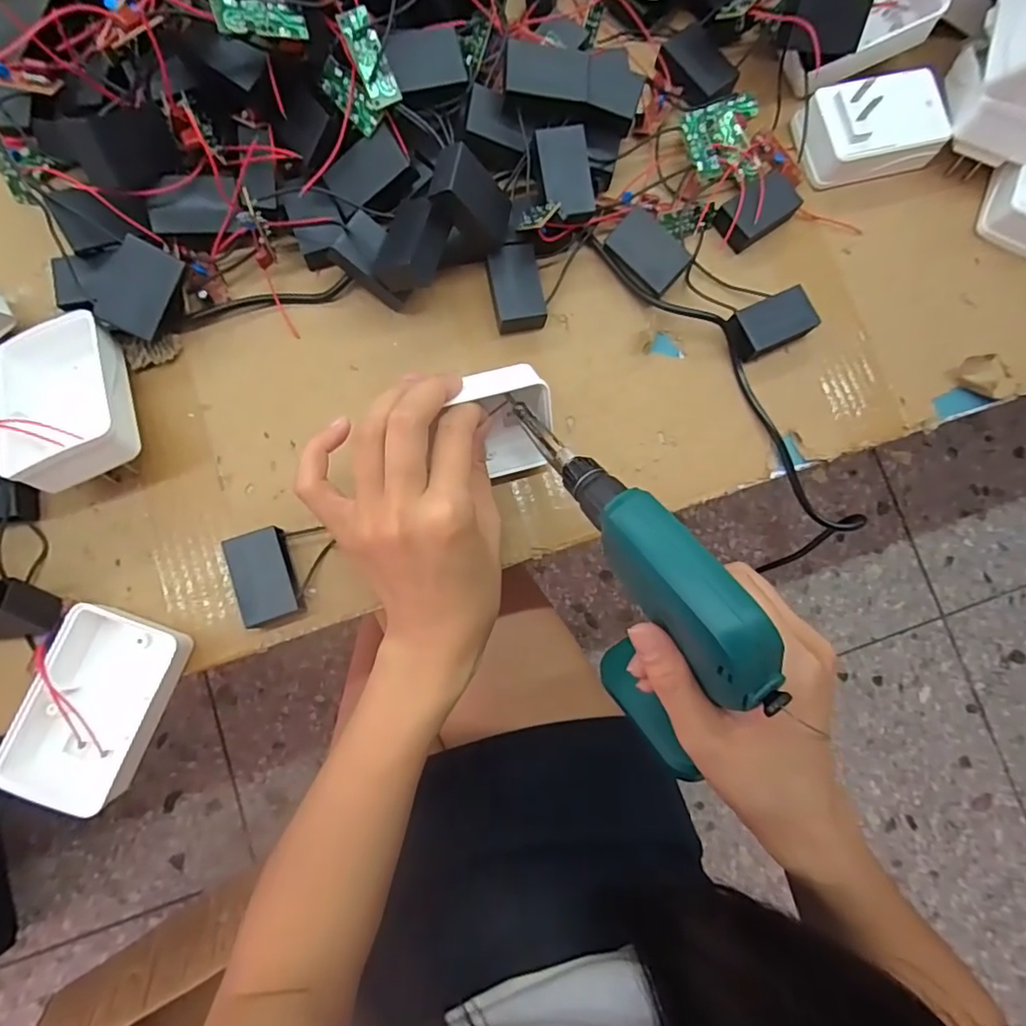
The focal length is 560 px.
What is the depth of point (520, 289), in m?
0.335
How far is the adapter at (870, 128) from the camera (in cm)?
36.6
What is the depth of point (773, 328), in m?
0.346
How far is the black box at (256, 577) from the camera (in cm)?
30.5
